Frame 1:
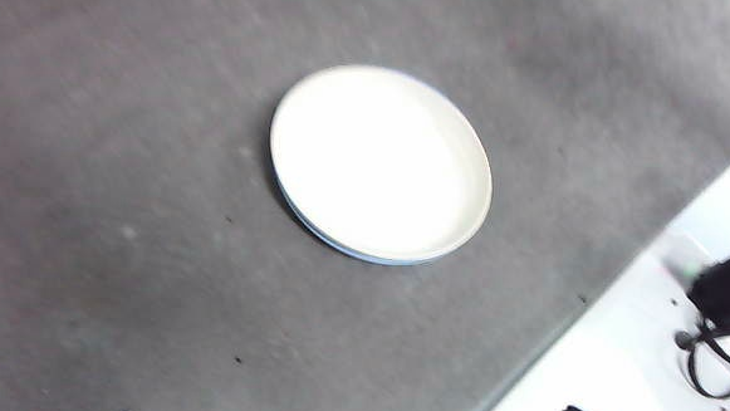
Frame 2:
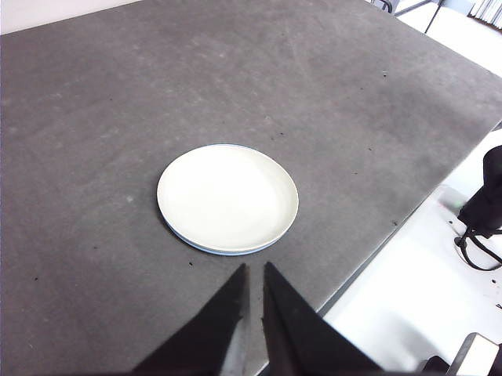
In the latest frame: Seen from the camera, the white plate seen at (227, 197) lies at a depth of fifty-four centimetres.
